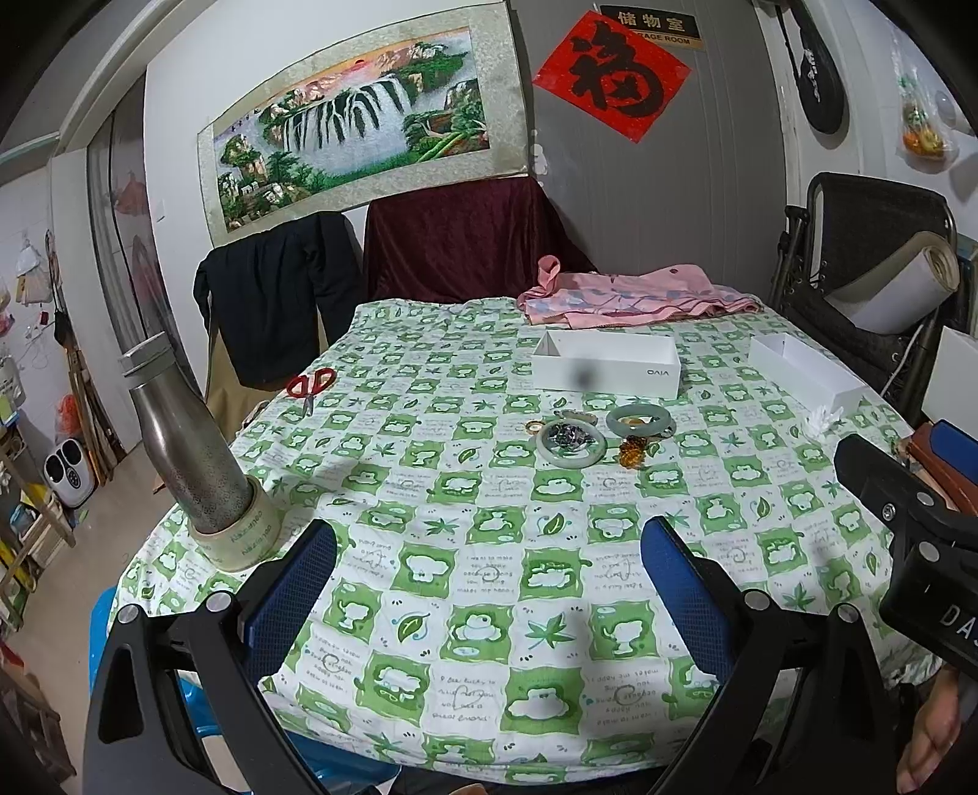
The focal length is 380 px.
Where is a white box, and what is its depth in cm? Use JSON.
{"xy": [588, 360], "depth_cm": 43.6}
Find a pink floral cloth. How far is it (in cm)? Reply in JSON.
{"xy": [680, 291], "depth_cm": 72.6}
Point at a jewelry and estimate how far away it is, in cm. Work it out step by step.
Location: (579, 437)
Edge pixels: (536, 443), (606, 443)
Size in the image = 606 - 536 = 70 px
Physical size ≈ 7.0 cm
Distance = focal length · physical size / size in the image = 380 · 7.0 / 70 = 38.0 cm
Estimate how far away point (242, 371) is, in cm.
98.1
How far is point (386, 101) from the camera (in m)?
0.743
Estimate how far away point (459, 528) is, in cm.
29.5
